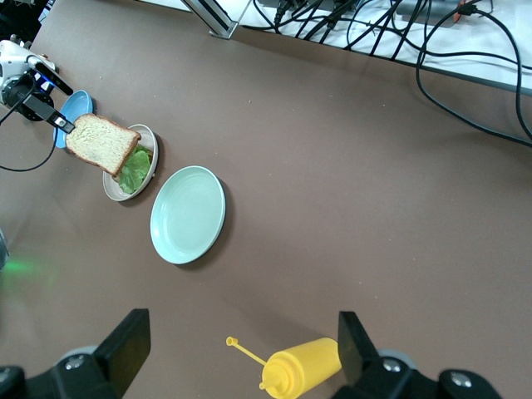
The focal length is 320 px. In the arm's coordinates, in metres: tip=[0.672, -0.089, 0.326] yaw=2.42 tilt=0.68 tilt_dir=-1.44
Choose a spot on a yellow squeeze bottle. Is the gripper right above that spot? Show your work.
Yellow squeeze bottle: pixel (296, 369)
Spot straight below the gripper: (386, 306)
Gap right in the image ~ -0.070 m
Gap up in the image ~ -0.060 m
Image right, in the arm's axes = (cos(yaw), sin(yaw)) = (cos(2.42), sin(2.42)) = (-0.751, 0.661)
Image up, in the arm's axes = (-sin(yaw), cos(yaw)) = (-0.661, -0.751)
Move = gap right * image right + gap up * image up = -0.070 * (-0.751, 0.661) + (-0.060) * (-0.661, -0.751) = (0.092, -0.001) m
Target = tip + move = (0.672, -0.089) + (0.092, -0.001) = (0.764, -0.090) m
Length of the move = sqrt(0.092**2 + (-0.001)**2) = 0.092 m
Lined up (within 0.02 m)? 0.092 >= 0.02, so no
